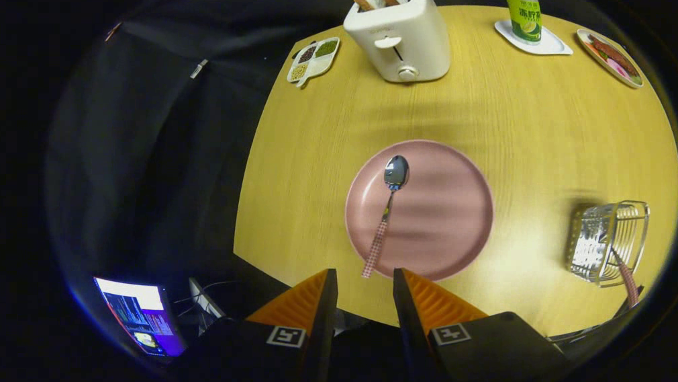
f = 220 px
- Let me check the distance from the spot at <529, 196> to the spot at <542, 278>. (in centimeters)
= 12.8
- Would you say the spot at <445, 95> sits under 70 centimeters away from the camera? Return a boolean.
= True
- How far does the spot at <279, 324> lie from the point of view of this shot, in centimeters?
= 7.9
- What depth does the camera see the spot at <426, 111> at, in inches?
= 12.2
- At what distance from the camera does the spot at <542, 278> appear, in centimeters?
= 16.6
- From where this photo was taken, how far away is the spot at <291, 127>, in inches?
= 19.5
